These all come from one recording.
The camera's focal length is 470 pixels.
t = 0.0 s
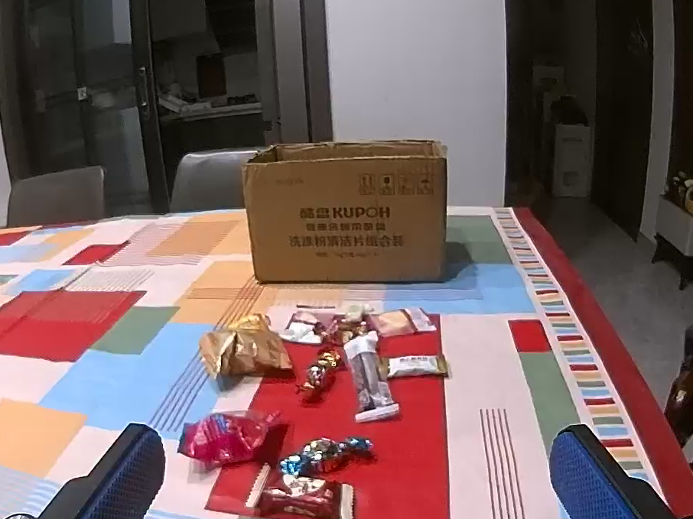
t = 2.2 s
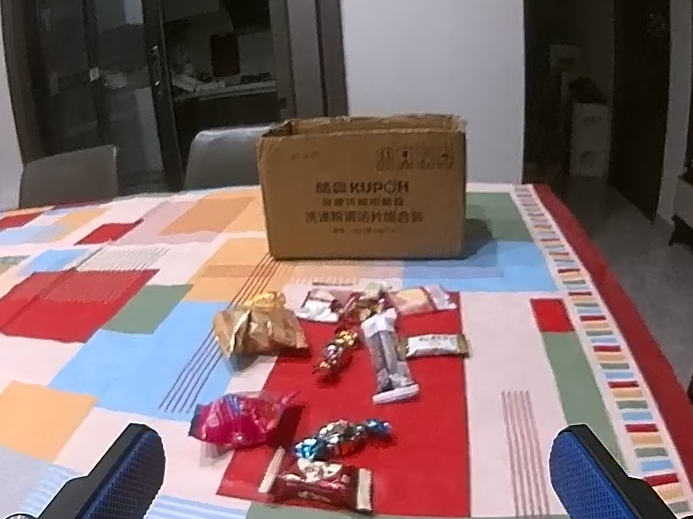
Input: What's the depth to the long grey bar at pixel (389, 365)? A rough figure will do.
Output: 36 cm
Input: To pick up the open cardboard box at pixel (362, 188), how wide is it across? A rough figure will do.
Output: 23 cm
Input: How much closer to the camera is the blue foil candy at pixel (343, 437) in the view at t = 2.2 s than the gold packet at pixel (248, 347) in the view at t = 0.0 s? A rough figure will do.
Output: 10 cm
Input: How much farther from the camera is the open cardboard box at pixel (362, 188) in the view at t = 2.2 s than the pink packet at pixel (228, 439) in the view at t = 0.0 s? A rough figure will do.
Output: 21 cm
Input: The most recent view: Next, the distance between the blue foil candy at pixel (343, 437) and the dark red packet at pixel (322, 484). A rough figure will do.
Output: 4 cm
